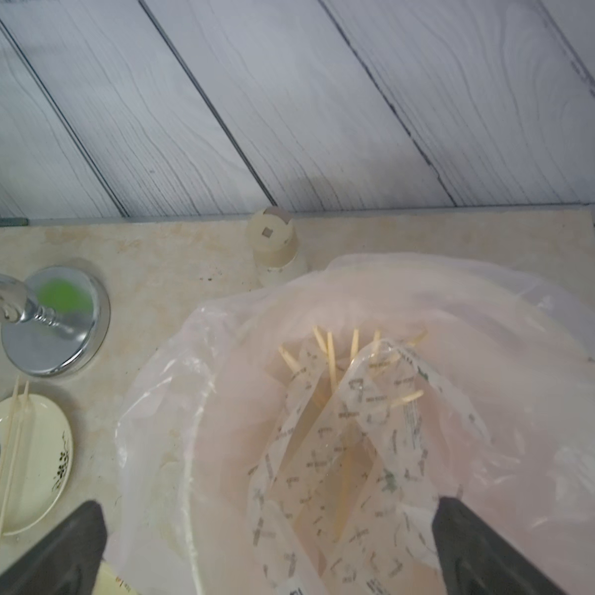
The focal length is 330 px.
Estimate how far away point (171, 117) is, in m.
0.353
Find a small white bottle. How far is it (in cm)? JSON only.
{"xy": [271, 243], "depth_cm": 32.7}
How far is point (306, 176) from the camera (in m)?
0.392
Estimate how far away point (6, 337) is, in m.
0.456
